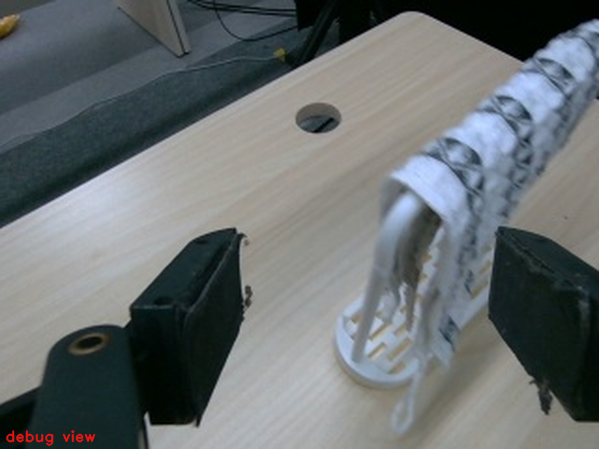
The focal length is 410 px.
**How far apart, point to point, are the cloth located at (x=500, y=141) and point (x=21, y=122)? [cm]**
Roughly 166.9 centimetres

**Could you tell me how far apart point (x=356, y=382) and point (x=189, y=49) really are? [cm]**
Roughly 163.3 centimetres

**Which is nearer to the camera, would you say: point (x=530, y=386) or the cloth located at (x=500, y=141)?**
The cloth located at (x=500, y=141)

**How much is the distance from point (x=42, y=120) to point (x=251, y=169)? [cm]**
Roughly 135.0 centimetres

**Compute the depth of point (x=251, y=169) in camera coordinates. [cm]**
Roughly 40.2 centimetres

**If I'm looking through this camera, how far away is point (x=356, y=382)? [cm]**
Roughly 27.9 centimetres

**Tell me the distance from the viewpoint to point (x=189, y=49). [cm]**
Roughly 162.8 centimetres

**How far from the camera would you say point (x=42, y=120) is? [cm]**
Roughly 143.8 centimetres

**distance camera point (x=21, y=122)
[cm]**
Roughly 143.8 centimetres

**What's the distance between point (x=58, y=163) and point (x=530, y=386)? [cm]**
Roughly 141.6 centimetres

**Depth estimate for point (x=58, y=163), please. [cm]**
Roughly 131.8 centimetres

